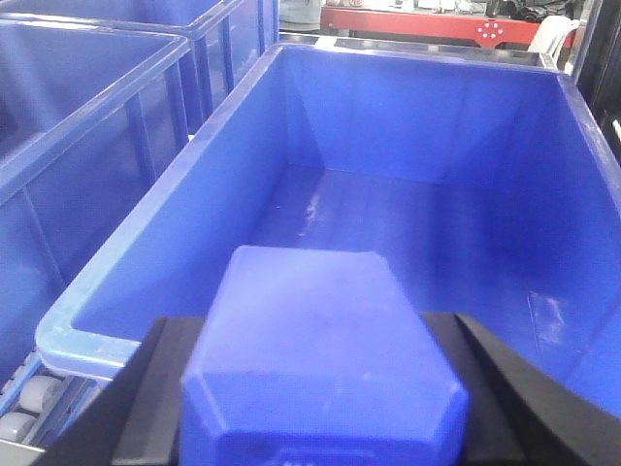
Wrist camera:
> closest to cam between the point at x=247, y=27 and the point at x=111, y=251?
It's the point at x=111, y=251.
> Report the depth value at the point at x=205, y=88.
Maybe 0.70 m.
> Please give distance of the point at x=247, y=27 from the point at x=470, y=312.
About 0.64 m apart.
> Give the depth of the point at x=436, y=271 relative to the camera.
0.53 m.
